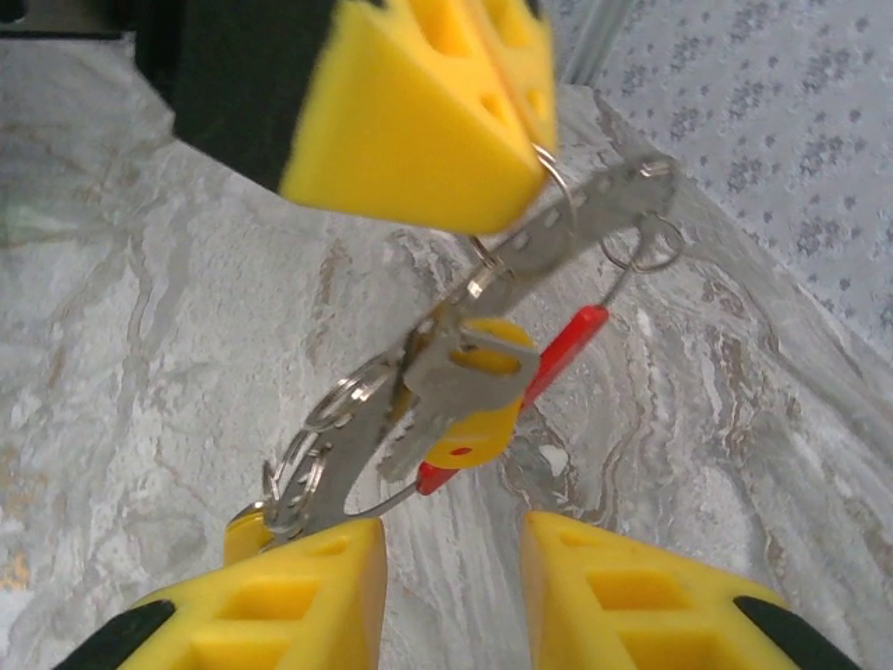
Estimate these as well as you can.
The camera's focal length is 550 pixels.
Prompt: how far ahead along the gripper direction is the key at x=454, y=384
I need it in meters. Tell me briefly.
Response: About 0.027 metres along the axis.

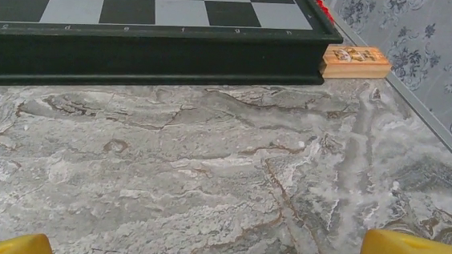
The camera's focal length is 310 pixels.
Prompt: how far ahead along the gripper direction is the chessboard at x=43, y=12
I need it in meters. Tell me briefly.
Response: About 0.170 metres along the axis.

